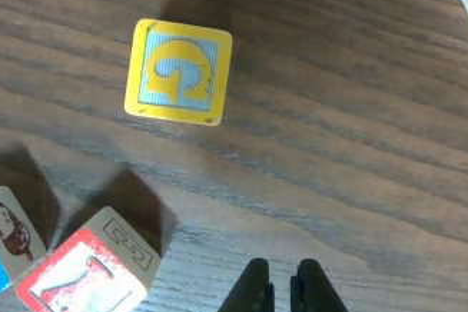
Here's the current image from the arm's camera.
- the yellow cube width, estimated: 0.030 m
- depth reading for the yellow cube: 0.144 m
